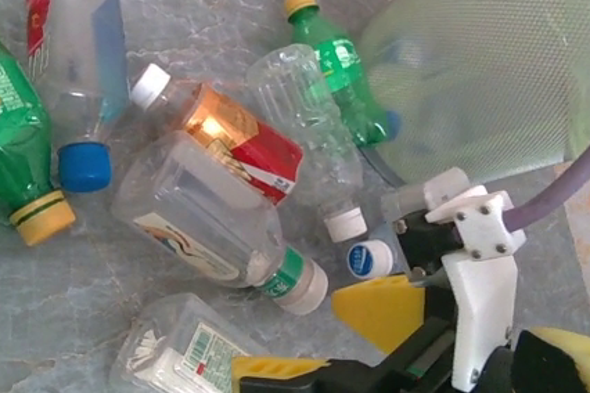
Query: If a flash went off at the camera, which object would its light reach first, the green Sprite bottle at 363,116 or the yellow-orange cap at 46,216?
1) the yellow-orange cap
2) the green Sprite bottle
Result: 1
Query: If a level laser beam moves downward across the image from its top, which of the yellow-orange cap at 46,216 or the green Sprite bottle at 363,116 does it cross first?
1) the green Sprite bottle
2) the yellow-orange cap
Result: 1
Query: Is a rightward sweep from the image centre the one that risks meeting the yellow-orange cap at 46,216?
1) no
2) yes
Result: 1
Query: Where would you grab the yellow-orange cap at 46,216, its right or left side, to pull it out toward the nearest side edge of the image?
1) right
2) left
Result: 2
Query: If objects in the photo were listed from top to bottom, which of the yellow-orange cap at 46,216 or the green Sprite bottle at 363,116 would come later?
1) the yellow-orange cap
2) the green Sprite bottle
Result: 1
